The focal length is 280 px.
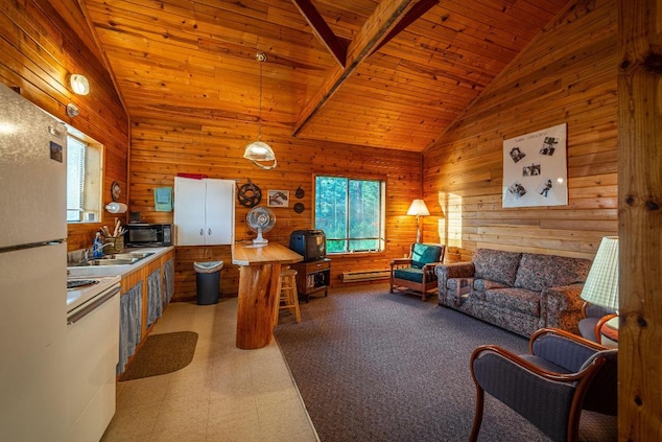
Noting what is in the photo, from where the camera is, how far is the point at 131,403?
1976 mm

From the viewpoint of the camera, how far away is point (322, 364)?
2536mm

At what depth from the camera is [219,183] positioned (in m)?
4.49

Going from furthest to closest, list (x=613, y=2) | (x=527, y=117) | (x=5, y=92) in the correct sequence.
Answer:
(x=527, y=117)
(x=613, y=2)
(x=5, y=92)

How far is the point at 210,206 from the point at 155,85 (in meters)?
1.80

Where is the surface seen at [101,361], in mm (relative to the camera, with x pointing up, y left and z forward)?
(-751, 1229, 1522)

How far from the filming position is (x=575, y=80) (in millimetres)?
3401

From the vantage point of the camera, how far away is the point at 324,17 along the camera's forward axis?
3.16 metres

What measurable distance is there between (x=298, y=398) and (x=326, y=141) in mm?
4215

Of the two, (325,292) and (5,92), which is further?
(325,292)

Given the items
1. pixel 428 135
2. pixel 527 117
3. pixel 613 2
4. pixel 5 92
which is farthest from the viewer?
pixel 428 135

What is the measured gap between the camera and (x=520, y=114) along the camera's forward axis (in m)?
4.01

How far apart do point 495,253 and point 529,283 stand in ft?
2.07

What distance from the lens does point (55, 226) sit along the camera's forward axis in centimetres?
111

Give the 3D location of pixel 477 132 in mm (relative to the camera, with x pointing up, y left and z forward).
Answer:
(1456, -2414, 4684)

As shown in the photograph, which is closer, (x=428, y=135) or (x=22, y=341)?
(x=22, y=341)

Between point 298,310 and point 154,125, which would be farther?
point 154,125

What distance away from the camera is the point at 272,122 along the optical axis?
4834 millimetres

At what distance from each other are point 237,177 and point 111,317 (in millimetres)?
3321

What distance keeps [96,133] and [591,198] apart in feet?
18.3

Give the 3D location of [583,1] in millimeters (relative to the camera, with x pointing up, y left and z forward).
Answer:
(2566, -2955, 3343)

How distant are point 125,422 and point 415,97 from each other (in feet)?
16.5

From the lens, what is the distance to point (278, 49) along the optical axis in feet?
11.5
